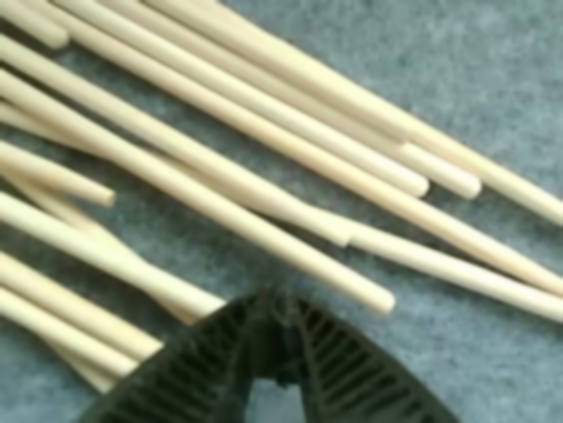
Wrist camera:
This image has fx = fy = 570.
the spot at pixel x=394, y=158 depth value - 13.6cm
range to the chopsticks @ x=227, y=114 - 13.9cm
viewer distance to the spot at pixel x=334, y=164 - 13.6cm
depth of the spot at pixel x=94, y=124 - 13.7cm
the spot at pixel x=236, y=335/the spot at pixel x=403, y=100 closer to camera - the spot at pixel x=236, y=335
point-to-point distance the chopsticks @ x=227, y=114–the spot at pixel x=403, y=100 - 4.4cm
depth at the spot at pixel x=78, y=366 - 13.3cm
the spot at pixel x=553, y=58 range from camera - 14.1cm
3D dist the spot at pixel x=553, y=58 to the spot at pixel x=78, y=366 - 13.7cm
